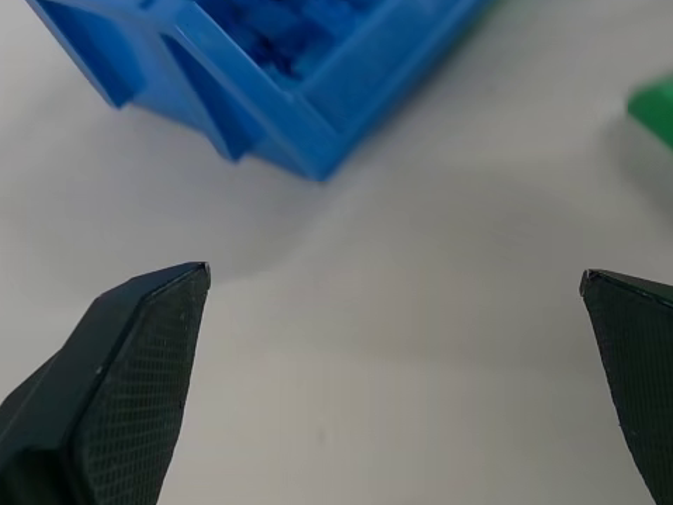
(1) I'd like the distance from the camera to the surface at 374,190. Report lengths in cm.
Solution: 21.9cm
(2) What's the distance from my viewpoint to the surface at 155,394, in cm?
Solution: 7.6cm
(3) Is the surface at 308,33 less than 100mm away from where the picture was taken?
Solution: No
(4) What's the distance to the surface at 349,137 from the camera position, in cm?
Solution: 19.5cm
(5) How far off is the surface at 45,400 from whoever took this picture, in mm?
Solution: 62mm
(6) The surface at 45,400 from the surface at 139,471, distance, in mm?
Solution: 16mm
